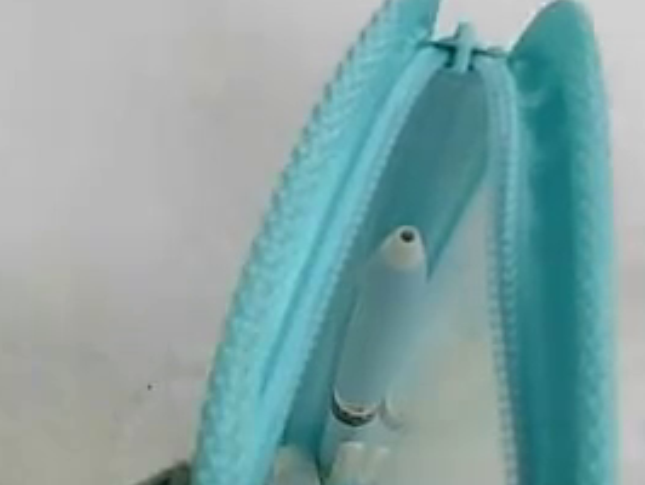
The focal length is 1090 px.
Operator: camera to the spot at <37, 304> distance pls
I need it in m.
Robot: 0.347 m
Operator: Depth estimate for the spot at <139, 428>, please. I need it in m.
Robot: 0.327 m
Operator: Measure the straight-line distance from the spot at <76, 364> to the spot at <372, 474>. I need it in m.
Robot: 0.098 m
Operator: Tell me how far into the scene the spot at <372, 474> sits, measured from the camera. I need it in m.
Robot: 0.318 m
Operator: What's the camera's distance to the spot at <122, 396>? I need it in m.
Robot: 0.332 m
